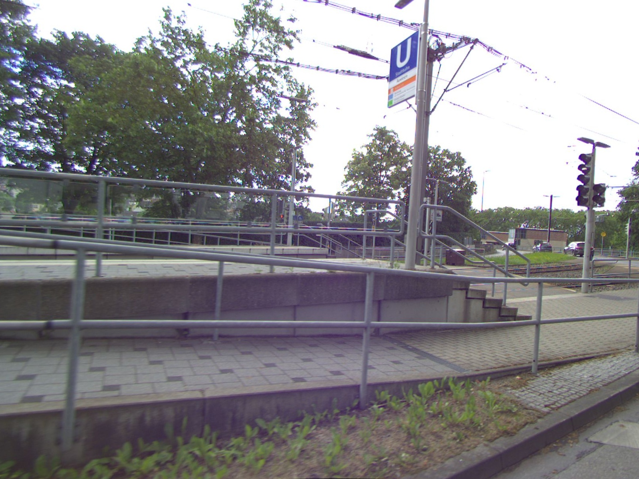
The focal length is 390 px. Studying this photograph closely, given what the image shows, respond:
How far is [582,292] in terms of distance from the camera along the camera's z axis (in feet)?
32.0

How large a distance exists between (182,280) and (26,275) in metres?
1.52

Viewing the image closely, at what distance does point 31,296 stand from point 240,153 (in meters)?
18.2

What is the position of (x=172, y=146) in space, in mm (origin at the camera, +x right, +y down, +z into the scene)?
(-9261, -5677, 25493)

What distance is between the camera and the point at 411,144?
5471 mm

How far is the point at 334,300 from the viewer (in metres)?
4.73

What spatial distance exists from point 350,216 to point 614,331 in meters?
35.5

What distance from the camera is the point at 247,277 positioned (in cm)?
425

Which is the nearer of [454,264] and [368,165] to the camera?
[454,264]

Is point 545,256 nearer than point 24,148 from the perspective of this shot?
Yes

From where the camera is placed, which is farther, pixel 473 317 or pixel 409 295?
pixel 473 317

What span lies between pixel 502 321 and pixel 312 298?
3.55 metres

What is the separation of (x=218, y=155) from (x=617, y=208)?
63.6m

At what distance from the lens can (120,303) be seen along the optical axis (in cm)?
372

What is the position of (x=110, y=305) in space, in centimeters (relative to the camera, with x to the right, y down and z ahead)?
(-190, 57, 367)

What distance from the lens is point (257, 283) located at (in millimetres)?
4259

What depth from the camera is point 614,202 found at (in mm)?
57241

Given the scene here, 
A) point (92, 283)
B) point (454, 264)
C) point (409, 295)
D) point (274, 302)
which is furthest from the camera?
point (454, 264)

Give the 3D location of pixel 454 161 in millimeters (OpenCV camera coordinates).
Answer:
(13460, -7439, 38459)

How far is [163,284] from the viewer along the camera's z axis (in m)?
3.88

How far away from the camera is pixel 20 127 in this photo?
33.7 metres

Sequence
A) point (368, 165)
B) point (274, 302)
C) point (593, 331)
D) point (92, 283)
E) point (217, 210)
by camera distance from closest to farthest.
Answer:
1. point (92, 283)
2. point (274, 302)
3. point (593, 331)
4. point (217, 210)
5. point (368, 165)

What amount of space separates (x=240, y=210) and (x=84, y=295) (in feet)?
101
